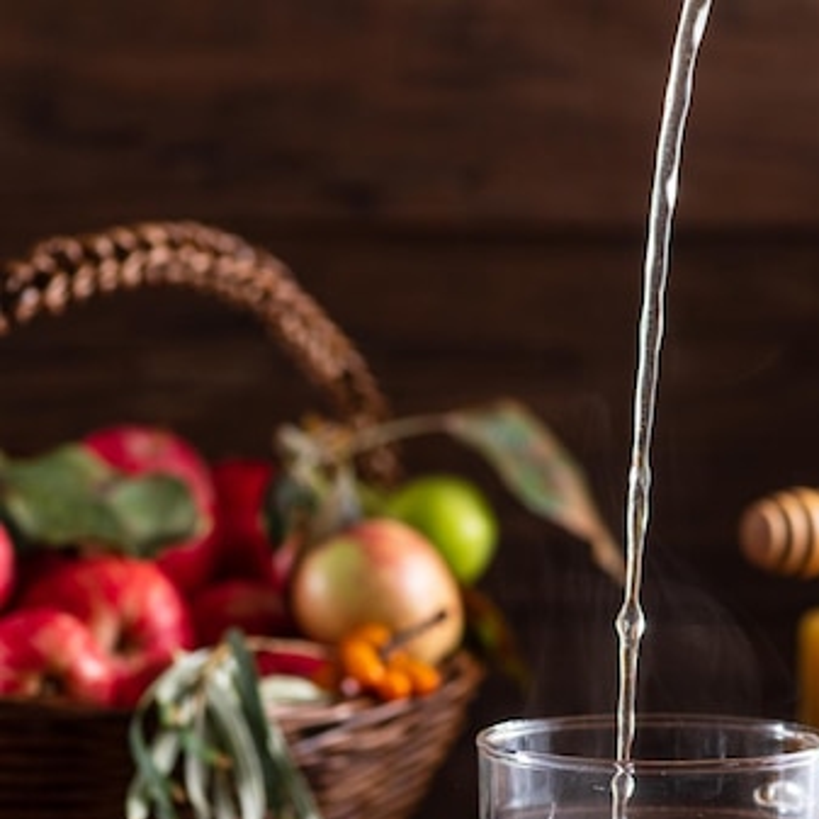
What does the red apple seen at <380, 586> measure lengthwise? ~6.1 centimetres
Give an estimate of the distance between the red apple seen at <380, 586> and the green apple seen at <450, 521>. ~9.6 centimetres
